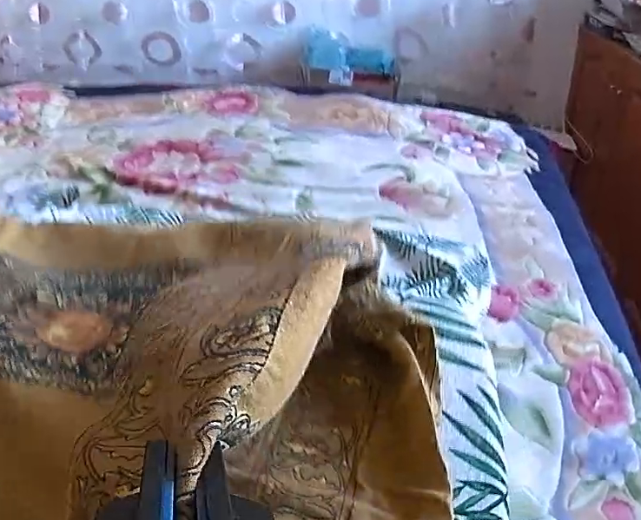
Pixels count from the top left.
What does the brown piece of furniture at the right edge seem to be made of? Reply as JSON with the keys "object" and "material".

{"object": "brown piece of furniture", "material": "wood"}

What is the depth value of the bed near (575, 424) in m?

Looks like 0.63 m.

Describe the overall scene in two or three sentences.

A bed with a pink-flowered cover stands in a room, with a brownish-gold patterned cloth and a white cloth with green leaves lying on it. The dark jaws of a gripper reach in at the bottom, by the golden cloth. Behind the bed is a pale patterned backdrop with a light blue item in front of it, and a brown piece of furniture stands at the right.

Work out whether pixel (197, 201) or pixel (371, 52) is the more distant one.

Pixel (371, 52).

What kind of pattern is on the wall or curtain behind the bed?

It has a repeating pattern of circles and diamond-like shapes on a pale background.

